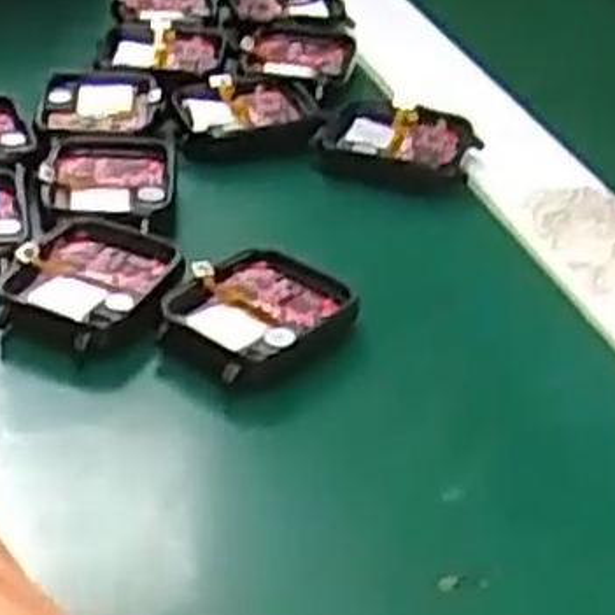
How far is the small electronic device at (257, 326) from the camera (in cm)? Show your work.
Edges: (161, 316), (357, 316)
Real size ≈ 4.8 cm
Size in the image = 357 - 161 = 196 px
Focal length ≈ 1270 px
Depth = focal length × real size / size in the image = 1270 × 4.8 / 196 = 31.1 cm
